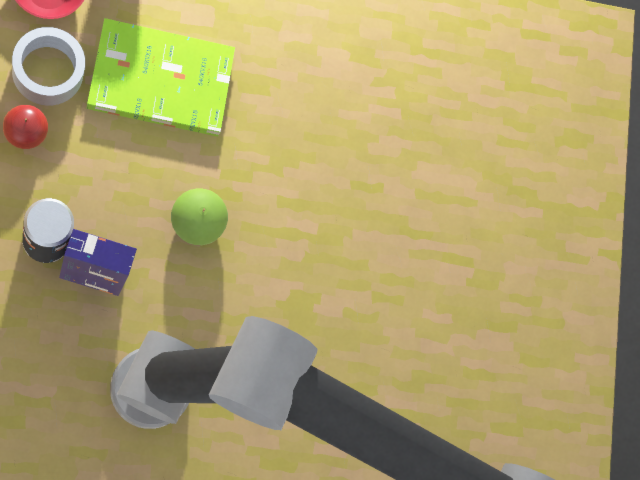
What is the distance between the camera and the can located at 47,230?
Options: 1.04 m | 1.83 m
-> 1.83 m
What is the distance between the camera and the point at 80,281?
Options: 0.93 m | 1.92 m | 8.15 m | 3.95 m
-> 1.92 m
What is the distance between the camera and the box located at 97,262?
Options: 2.57 m | 1.79 m
-> 1.79 m
What is the distance between the camera and the point at 450,173?
Options: 2.10 m | 3.39 m
-> 2.10 m
What is the distance between the camera and the book located at 161,77?
Options: 2.01 m | 4.34 m
-> 2.01 m
